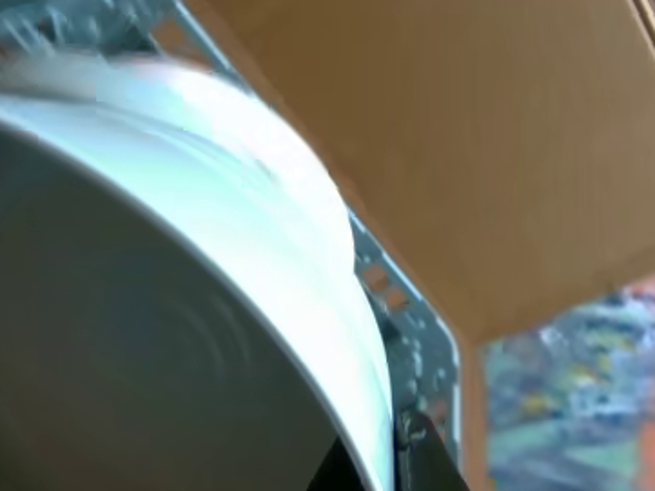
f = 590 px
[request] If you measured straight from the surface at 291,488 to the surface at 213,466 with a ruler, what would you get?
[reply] 0.018 meters.
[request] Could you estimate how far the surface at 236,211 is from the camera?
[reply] 0.081 meters.
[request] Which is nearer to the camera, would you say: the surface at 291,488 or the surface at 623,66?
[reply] The surface at 291,488.
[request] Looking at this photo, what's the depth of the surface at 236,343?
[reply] 0.115 meters.
